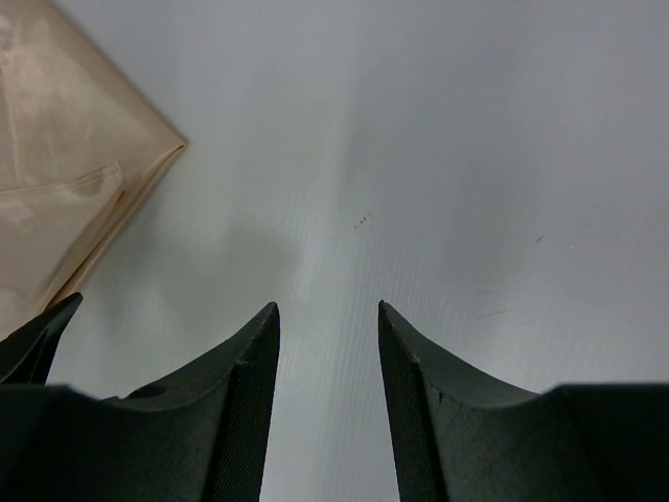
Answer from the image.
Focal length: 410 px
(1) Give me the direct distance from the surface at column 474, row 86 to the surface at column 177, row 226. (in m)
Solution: About 0.223 m apart.
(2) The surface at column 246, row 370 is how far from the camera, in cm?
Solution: The camera is 8.7 cm from the surface at column 246, row 370.
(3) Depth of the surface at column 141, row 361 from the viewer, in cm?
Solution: That's 32.3 cm.
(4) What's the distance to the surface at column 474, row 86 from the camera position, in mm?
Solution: Maybe 239 mm.
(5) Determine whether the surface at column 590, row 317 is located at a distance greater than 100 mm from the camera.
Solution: yep
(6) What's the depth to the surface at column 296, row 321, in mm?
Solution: About 284 mm from the camera.
